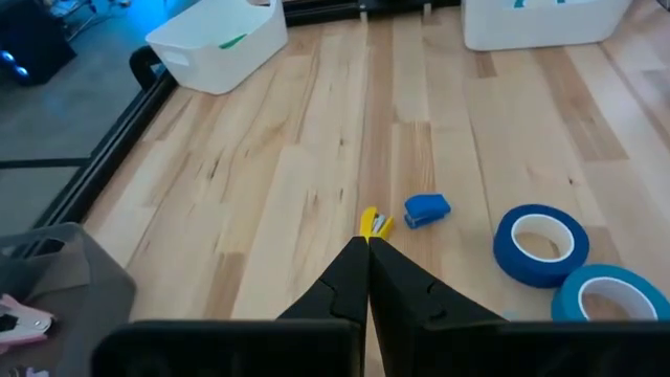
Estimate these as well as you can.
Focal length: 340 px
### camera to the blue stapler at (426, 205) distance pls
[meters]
0.298

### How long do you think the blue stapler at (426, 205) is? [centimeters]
3.9

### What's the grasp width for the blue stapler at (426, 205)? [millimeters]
26

